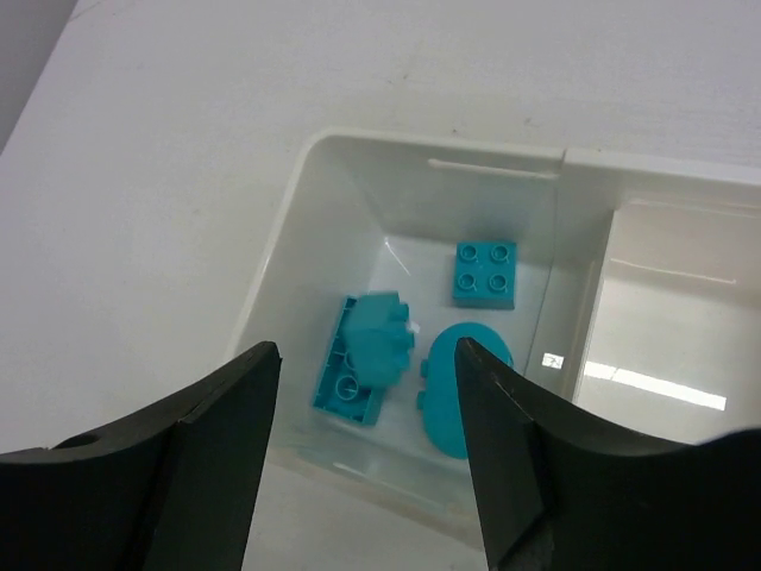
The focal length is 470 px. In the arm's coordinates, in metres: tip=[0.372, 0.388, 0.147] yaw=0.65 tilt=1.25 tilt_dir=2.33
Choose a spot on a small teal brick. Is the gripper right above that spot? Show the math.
Small teal brick: pixel (339, 395)
Going straight down, the gripper lands at: (424, 387)
Error right in the picture: about -0.048 m
Error up in the picture: about 0.000 m
Picture right, in the arm's axes = (cos(yaw), sin(yaw)) = (cos(0.65), sin(0.65)) = (0.796, 0.605)
Picture up, in the arm's axes = (-sin(yaw), cos(yaw)) = (-0.605, 0.796)
Move = error right * picture right + error up * picture up = -0.048 * (0.796, 0.605) + 0.000 * (-0.605, 0.796) = (-0.038, -0.029) m
Goal = tip + move = (0.372, 0.388) + (-0.038, -0.029) = (0.334, 0.359) m
Distance to move = sqrt((-0.038)^2 + (-0.029)^2) = 0.048 m
Lined up (within 0.02 m)? 0.048 >= 0.02, so no
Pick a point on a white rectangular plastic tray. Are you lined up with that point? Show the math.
White rectangular plastic tray: pixel (637, 292)
Going straight down, the gripper lands at: (424, 387)
Error right in the picture: about 0.104 m
Error up in the picture: about 0.045 m
Picture right, in the arm's axes = (cos(yaw), sin(yaw)) = (cos(0.65), sin(0.65)) = (0.796, 0.605)
Picture up, in the arm's axes = (-sin(yaw), cos(yaw)) = (-0.605, 0.796)
Move = error right * picture right + error up * picture up = 0.104 * (0.796, 0.605) + 0.045 * (-0.605, 0.796) = (0.056, 0.099) m
Goal = tip + move = (0.372, 0.388) + (0.056, 0.099) = (0.428, 0.487) m
Distance to move = sqrt(0.056^2 + 0.099^2) = 0.114 m
Lined up (within 0.02 m)? 0.114 >= 0.02, so no
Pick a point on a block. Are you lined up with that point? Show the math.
Block: pixel (484, 264)
Going straight down, the gripper lands at: (424, 387)
Error right in the picture: about 0.031 m
Error up in the picture: about 0.063 m
Picture right, in the arm's axes = (cos(yaw), sin(yaw)) = (cos(0.65), sin(0.65)) = (0.796, 0.605)
Picture up, in the arm's axes = (-sin(yaw), cos(yaw)) = (-0.605, 0.796)
Move = error right * picture right + error up * picture up = 0.031 * (0.796, 0.605) + 0.063 * (-0.605, 0.796) = (-0.013, 0.069) m
Goal = tip + move = (0.372, 0.388) + (-0.013, 0.069) = (0.359, 0.457) m
Distance to move = sqrt((-0.013)^2 + 0.069^2) = 0.070 m
Lined up (within 0.02 m)? 0.070 >= 0.02, so no
